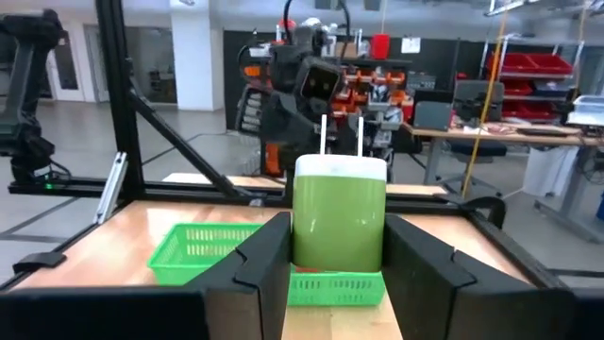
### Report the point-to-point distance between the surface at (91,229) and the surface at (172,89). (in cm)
~521.6cm

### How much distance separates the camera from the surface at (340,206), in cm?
~8.8cm

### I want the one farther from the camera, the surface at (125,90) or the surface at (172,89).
the surface at (172,89)

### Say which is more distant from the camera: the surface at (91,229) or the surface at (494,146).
the surface at (494,146)

